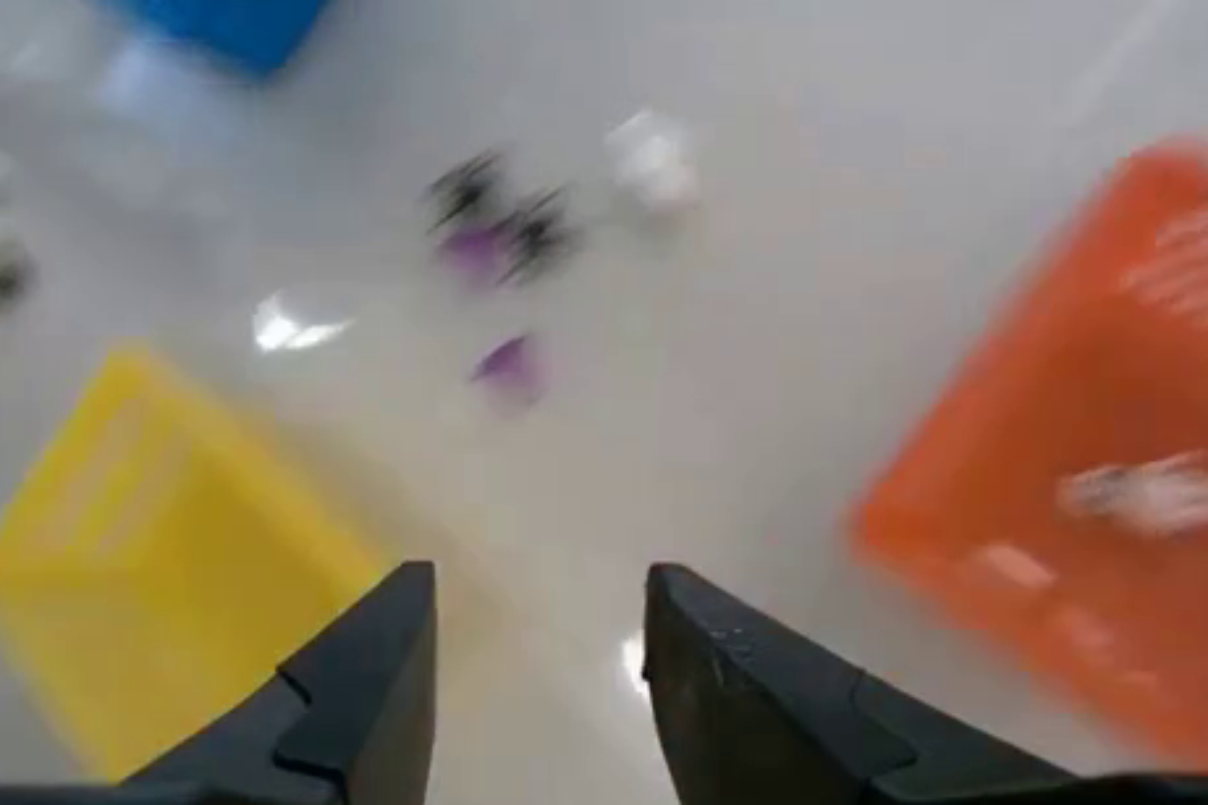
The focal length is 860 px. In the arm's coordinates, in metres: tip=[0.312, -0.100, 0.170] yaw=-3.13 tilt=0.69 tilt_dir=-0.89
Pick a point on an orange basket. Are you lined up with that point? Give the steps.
Orange basket: at (1114, 525)
Spot straight below the gripper: (769, 612)
Gap right in the picture ~ 0.089 m
Gap up in the picture ~ 0.023 m
Picture right, in the arm's axes = (cos(yaw), sin(yaw)) = (cos(-3.13), sin(-3.13)) = (-1.000, -0.012)
Picture up, in the arm's axes = (-sin(yaw), cos(yaw)) = (0.012, -1.000)
Move = gap right * picture right + gap up * picture up = 0.089 * (-1.000, -0.012) + 0.023 * (0.012, -1.000) = (-0.089, -0.024) m
Goal = tip + move = (0.312, -0.100) + (-0.089, -0.024) = (0.223, -0.124) m
Distance to move = sqrt((-0.089)**2 + (-0.024)**2) = 0.092 m
Lined up (within 0.02 m)? 0.092 >= 0.02, so no
